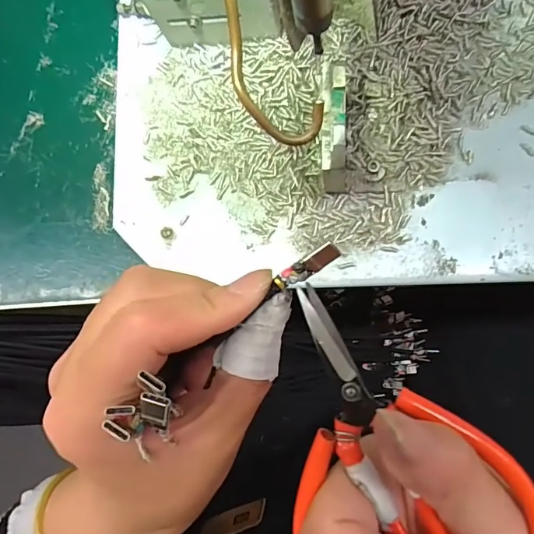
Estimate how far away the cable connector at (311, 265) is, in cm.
14.0
